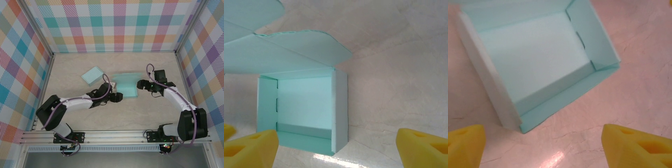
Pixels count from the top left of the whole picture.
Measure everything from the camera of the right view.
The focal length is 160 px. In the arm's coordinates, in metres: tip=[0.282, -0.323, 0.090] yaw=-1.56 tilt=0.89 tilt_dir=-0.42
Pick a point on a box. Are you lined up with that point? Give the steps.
Box: at (536, 60)
Where the gripper would land if lowered vertically: (509, 130)
Gap right in the picture ≈ 0.028 m
Gap up in the picture ≈ 0.078 m
Picture right, in the arm's axes = (cos(yaw), sin(yaw)) = (cos(-1.56), sin(-1.56)) = (0.011, -1.000)
Picture up, in the arm's axes = (-sin(yaw), cos(yaw)) = (1.000, 0.011)
Move = gap right × picture right + gap up × picture up = 0.028 × (0.011, -1.000) + 0.078 × (1.000, 0.011) = (0.078, -0.027) m
Target = tip + move = (0.282, -0.323) + (0.078, -0.027) = (0.360, -0.350) m
Distance to move = √(0.078² + (-0.027)²) = 0.083 m
Lined up (within 0.02 m)? 0.083 ≥ 0.02, so no
